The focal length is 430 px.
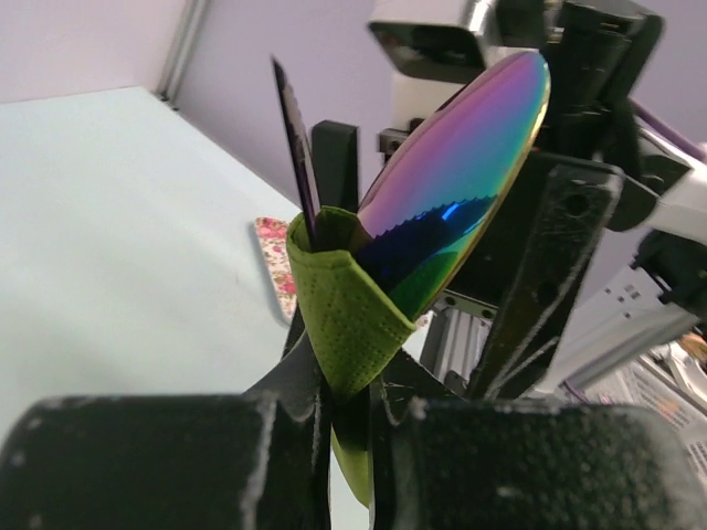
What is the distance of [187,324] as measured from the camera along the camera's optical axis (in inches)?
20.03

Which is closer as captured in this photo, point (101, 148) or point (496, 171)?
point (496, 171)

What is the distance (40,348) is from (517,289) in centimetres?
43.6

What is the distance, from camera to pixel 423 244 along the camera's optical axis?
81 mm

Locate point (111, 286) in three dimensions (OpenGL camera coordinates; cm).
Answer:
(-27.9, -2.1, -48.6)

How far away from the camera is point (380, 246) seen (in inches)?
3.25

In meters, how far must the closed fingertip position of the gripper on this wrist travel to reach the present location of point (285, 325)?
0.46

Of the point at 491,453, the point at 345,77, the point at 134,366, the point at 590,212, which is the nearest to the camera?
the point at 491,453

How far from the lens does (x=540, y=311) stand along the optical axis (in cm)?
15.9

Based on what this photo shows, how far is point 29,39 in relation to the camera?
55.6cm

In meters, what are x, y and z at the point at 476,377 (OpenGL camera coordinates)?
(0.049, -0.044, -0.176)

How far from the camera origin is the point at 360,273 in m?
0.08

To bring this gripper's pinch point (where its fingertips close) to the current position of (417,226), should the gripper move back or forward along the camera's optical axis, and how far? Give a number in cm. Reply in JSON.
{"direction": "back", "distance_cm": 6.9}

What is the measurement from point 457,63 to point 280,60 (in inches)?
28.34

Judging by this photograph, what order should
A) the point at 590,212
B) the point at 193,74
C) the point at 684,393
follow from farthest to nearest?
the point at 684,393
the point at 193,74
the point at 590,212

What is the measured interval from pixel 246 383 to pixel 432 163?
0.47 meters

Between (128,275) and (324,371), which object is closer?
(324,371)

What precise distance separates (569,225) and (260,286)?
1.699 feet

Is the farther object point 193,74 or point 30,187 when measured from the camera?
point 193,74

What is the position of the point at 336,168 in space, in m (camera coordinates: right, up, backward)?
(-0.009, 0.045, -0.193)

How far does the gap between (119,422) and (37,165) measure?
658 mm

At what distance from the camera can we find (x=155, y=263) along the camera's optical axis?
54.3cm

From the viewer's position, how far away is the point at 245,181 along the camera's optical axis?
78.2cm

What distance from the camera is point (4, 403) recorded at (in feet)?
1.17

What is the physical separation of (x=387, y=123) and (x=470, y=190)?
0.74 metres

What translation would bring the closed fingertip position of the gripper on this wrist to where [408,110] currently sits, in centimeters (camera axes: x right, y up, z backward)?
(2.5, 8.8, -4.3)

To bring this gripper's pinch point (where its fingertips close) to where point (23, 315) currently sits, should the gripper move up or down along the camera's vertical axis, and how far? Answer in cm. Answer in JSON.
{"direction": "down", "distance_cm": 2.8}
